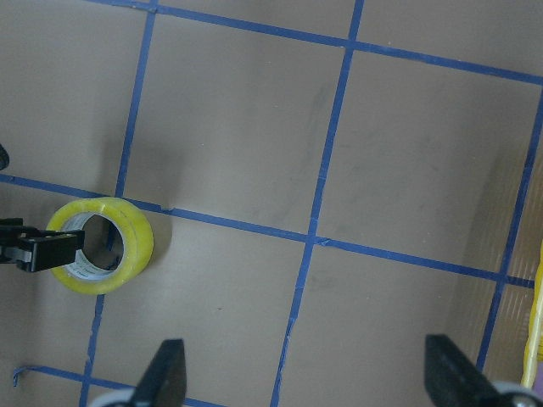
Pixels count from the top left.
From the lens, pixel (57,132) is about 48.7 centimeters away.
From the lens, pixel (373,33) is about 46.2 centimeters away.
From the lens, pixel (305,389) is about 49.3 centimeters away.
From the lens, pixel (98,140) is about 48.5 centimeters away.
From the lens, pixel (393,90) is about 46.5 centimeters away.
From the lens, pixel (71,35) is about 47.8 centimeters away.
The distance from the camera to pixel (315,384) is 49.2 centimeters.
From pixel (393,90) to pixel (57,132) it is 41.2 centimeters.
